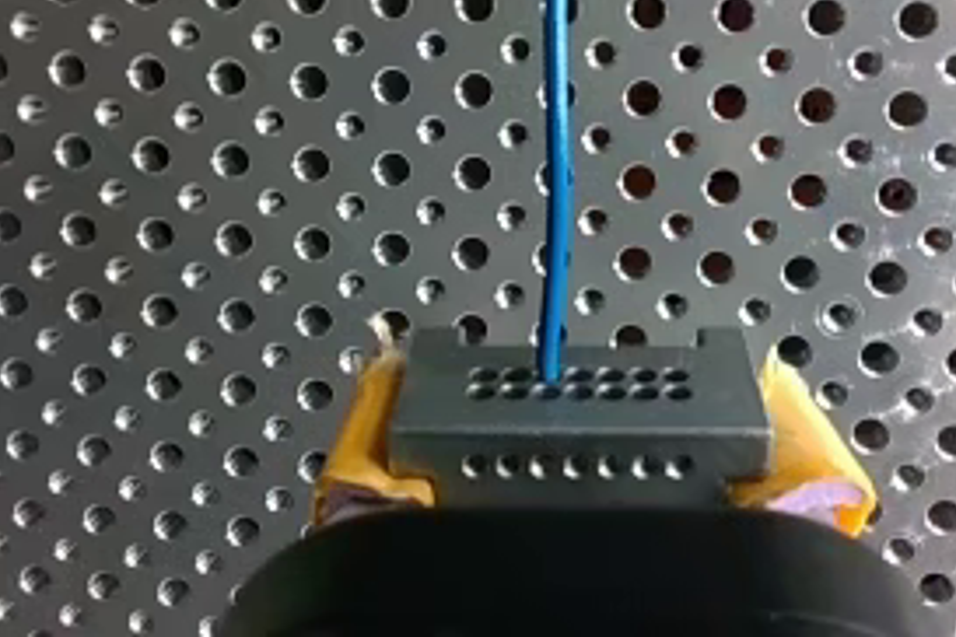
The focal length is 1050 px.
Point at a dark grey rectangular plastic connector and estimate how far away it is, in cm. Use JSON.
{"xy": [635, 435], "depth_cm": 11.0}
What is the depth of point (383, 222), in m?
0.260
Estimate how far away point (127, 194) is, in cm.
26.4
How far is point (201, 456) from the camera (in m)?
0.279
